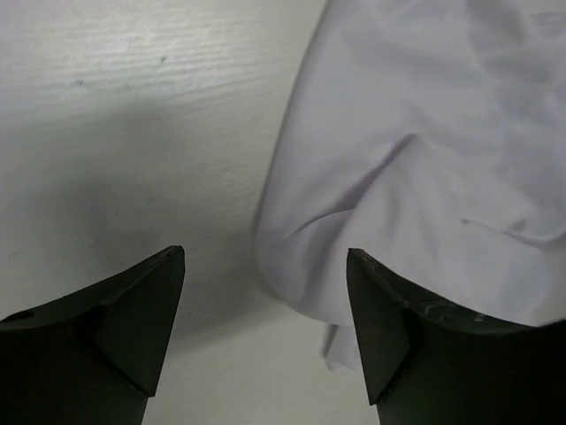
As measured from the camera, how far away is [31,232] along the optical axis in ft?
0.536

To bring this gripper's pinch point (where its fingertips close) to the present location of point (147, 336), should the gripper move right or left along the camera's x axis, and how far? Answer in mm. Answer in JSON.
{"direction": "left", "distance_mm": 35}

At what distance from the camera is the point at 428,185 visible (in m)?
0.246

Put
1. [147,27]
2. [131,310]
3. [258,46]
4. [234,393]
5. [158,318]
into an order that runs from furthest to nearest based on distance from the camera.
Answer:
[234,393] → [258,46] → [147,27] → [158,318] → [131,310]

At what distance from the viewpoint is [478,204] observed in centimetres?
27.1

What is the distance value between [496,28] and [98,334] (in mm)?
284

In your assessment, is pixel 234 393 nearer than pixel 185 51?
No

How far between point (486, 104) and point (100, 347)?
0.900 feet

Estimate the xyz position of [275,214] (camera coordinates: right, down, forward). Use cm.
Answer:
(0.0, -0.1, 20.8)

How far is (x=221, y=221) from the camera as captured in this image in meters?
0.197

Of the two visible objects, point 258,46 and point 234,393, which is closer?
point 258,46

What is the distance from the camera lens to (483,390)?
2.16 inches

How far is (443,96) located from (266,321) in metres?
0.189

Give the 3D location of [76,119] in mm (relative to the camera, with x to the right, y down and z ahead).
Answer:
(-91, -44, 157)

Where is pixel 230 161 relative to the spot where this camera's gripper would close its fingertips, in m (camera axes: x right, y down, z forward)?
(-0.020, -0.046, 0.040)

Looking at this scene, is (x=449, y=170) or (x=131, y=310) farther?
(x=449, y=170)

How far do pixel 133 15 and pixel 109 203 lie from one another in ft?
0.287

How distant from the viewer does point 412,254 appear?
25.9 cm

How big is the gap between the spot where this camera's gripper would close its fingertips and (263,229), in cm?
5.9

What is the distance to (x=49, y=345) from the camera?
0.208ft

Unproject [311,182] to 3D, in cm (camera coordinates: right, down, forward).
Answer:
(2.1, -2.0, 21.1)

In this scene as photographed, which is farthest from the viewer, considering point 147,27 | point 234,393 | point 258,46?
point 234,393

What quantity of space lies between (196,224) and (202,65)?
0.082 m

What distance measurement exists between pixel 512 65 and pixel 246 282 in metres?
0.239

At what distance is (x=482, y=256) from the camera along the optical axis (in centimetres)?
28.8

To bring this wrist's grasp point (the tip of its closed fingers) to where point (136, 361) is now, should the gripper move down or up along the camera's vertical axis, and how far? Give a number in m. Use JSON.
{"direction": "down", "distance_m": 0.026}

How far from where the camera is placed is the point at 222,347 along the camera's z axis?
8.75 inches
